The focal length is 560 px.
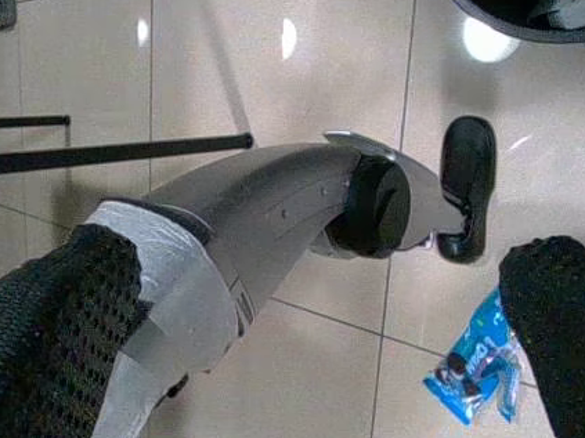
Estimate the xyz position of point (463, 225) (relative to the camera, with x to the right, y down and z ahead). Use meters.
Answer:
(0.208, 0.008, 0.680)

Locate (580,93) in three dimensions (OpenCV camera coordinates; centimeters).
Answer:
(31.5, -13.8, 60.8)

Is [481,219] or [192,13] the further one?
[192,13]

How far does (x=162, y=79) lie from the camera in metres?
1.021

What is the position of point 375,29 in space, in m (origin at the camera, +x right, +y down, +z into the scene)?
(0.111, -0.254, 0.739)

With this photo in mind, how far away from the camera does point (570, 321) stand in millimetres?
83

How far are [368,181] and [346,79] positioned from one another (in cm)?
42.4

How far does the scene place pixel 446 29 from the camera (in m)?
0.682

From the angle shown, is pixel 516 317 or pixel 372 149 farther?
pixel 372 149

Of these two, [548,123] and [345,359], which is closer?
[548,123]

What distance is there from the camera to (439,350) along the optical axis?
74.8 cm

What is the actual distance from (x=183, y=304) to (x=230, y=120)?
712 mm

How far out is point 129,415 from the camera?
24.5 cm

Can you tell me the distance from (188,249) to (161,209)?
2.7 cm

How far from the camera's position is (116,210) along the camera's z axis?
0.891 feet

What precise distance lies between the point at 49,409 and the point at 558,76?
664 mm

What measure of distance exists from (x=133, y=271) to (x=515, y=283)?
68 mm

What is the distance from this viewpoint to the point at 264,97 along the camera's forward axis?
0.874m

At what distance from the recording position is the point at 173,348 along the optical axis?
252 mm

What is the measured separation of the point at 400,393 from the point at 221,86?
1.835 feet

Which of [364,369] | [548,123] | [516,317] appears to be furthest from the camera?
[364,369]

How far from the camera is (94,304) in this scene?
0.082 meters

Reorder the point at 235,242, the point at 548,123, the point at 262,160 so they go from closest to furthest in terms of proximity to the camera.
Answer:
the point at 235,242 → the point at 262,160 → the point at 548,123
